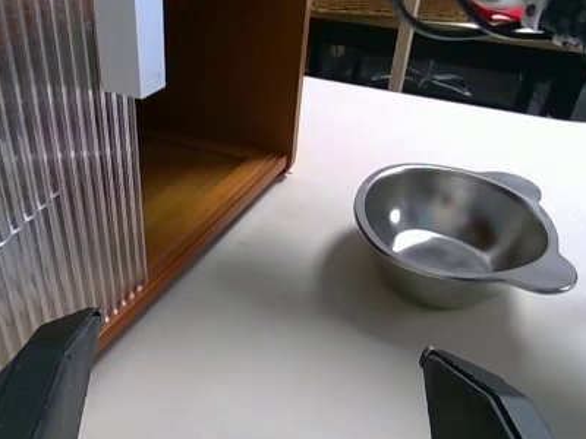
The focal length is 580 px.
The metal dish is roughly 10 cm across.
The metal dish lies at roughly 37 cm from the camera.
